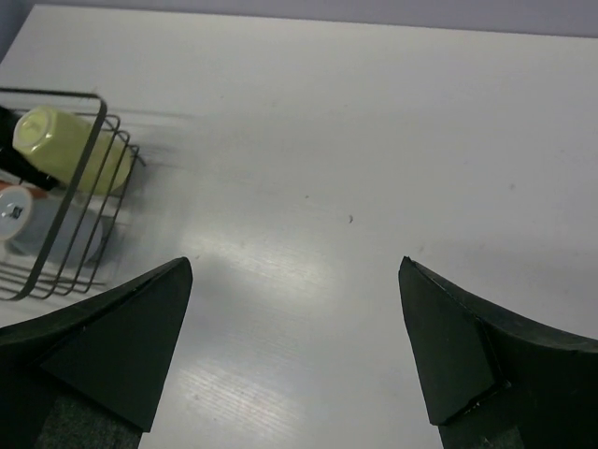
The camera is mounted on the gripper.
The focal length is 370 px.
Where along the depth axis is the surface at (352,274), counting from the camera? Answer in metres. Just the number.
0.411
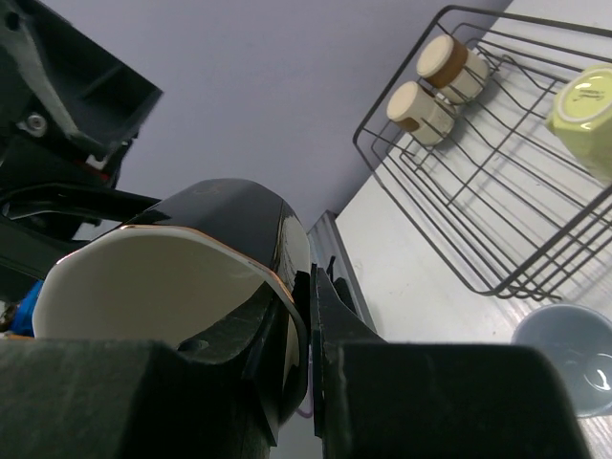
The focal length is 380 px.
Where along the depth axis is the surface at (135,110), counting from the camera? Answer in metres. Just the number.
0.191
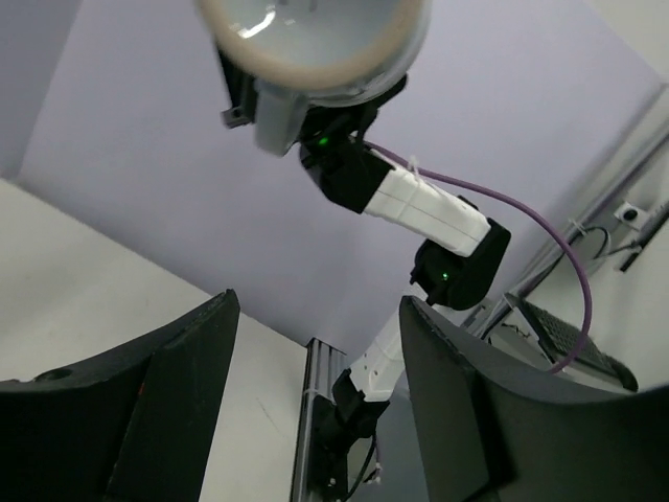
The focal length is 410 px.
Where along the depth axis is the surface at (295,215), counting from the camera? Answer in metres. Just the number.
0.859
